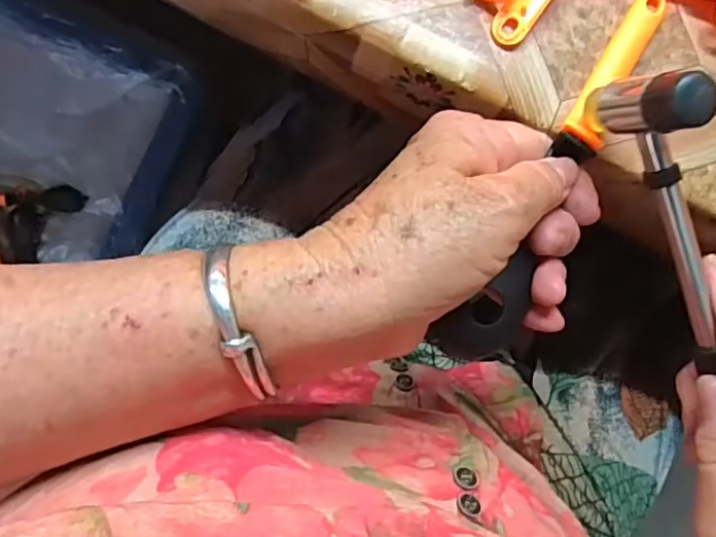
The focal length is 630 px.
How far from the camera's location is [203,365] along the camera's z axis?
20.2cm

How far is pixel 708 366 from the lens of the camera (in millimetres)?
226

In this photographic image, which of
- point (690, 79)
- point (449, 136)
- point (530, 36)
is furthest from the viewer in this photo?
point (530, 36)

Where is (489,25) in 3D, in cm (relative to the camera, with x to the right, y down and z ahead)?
(5.4, -9.8, 24.9)

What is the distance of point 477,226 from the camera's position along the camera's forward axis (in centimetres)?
19.9

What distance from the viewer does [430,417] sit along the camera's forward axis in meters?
0.301

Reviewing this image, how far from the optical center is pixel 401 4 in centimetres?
24.8

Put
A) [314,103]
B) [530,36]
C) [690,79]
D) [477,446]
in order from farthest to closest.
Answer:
[314,103] > [477,446] > [530,36] > [690,79]

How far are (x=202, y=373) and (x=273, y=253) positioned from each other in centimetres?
4.3

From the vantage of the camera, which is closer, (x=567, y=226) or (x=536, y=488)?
(x=567, y=226)

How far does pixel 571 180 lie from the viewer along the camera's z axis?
242 millimetres

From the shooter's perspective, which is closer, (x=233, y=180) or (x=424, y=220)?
(x=424, y=220)

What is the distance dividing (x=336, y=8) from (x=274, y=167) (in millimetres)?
155

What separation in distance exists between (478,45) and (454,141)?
5.6 centimetres

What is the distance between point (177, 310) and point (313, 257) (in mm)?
43

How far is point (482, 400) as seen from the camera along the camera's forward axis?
0.410 meters

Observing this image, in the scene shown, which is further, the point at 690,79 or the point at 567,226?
the point at 567,226

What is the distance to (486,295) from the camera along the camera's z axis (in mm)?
233

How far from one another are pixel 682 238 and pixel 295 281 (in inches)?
5.42

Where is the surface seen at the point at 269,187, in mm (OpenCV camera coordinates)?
(-52, -49, 389)

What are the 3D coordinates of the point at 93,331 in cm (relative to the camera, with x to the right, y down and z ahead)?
(-7.7, 1.8, 19.6)

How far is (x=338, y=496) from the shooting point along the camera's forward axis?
0.705 ft
